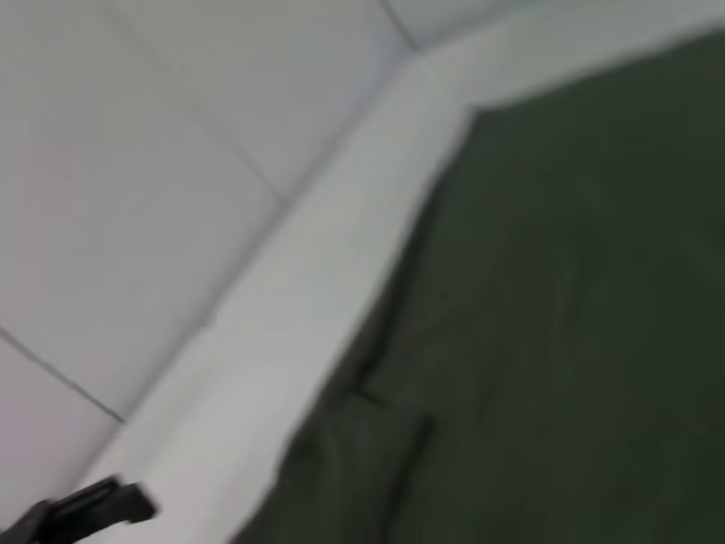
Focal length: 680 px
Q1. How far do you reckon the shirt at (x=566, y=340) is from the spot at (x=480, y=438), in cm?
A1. 8 centimetres.

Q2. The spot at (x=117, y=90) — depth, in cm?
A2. 87 centimetres.

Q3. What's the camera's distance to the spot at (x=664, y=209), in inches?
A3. 19 inches.

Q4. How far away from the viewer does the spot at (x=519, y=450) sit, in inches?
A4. 16 inches.

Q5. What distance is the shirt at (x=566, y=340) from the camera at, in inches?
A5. 18 inches.

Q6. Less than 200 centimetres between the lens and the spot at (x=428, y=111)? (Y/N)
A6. Y.

